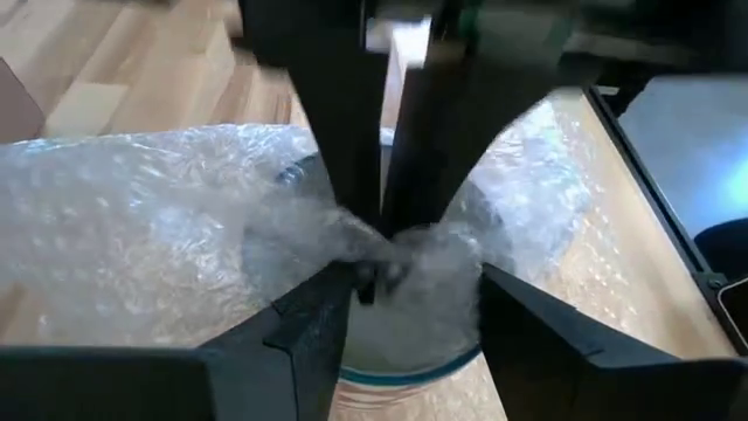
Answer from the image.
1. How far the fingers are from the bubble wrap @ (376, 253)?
About 1.5 centimetres
